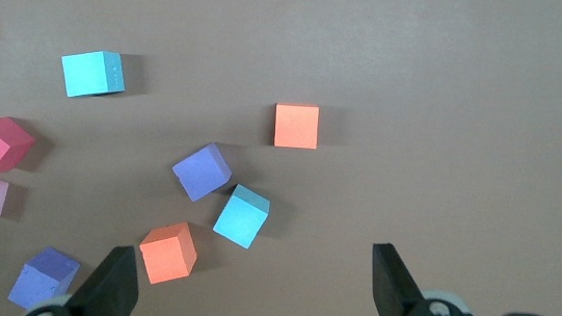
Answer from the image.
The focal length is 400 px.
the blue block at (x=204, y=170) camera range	577 mm.
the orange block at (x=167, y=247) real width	73 mm.
